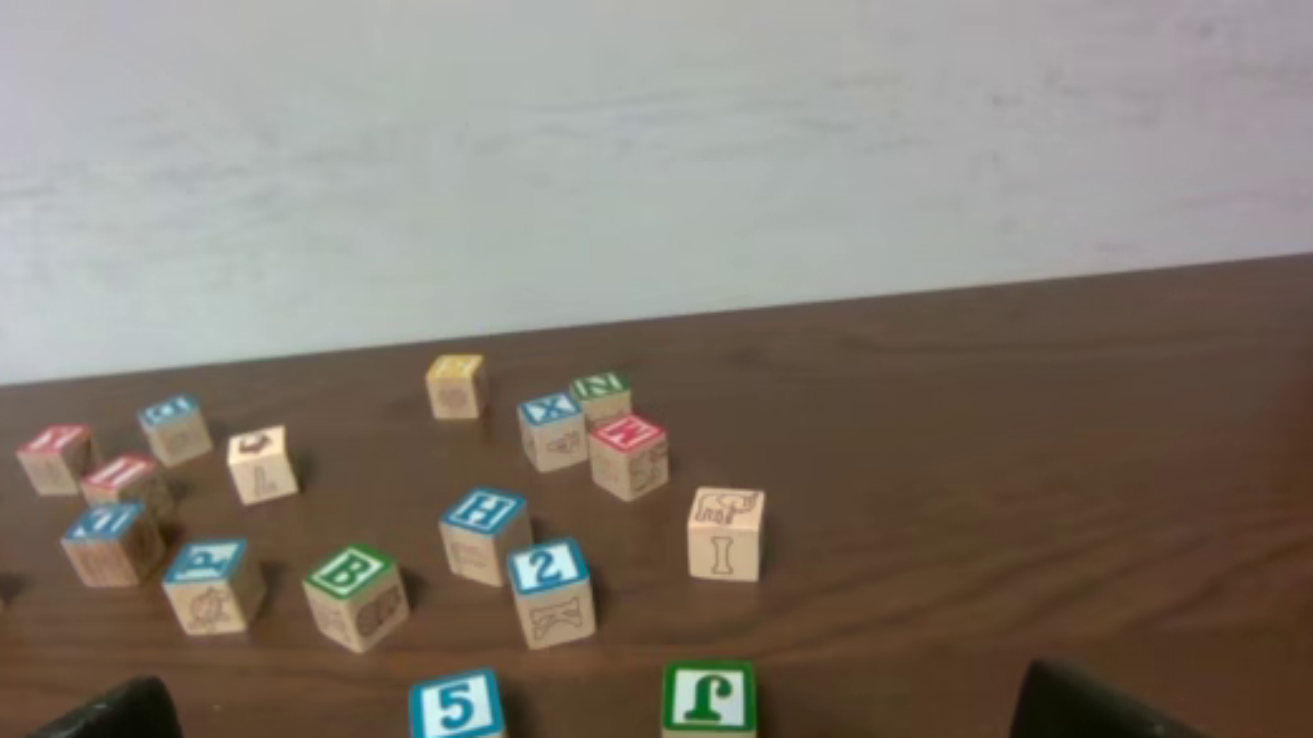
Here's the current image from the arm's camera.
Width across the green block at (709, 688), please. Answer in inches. 1.2 inches
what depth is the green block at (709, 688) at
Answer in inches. 10.7 inches
